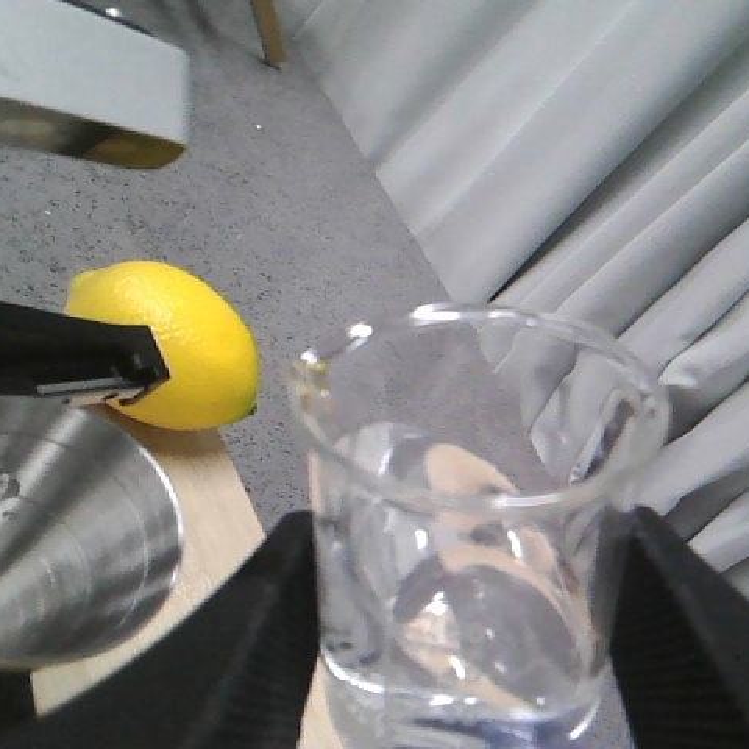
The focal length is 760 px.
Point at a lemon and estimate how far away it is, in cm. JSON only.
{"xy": [208, 347], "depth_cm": 32.1}
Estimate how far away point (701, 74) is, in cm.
59.9
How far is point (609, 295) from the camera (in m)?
0.605
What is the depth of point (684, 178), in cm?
57.5
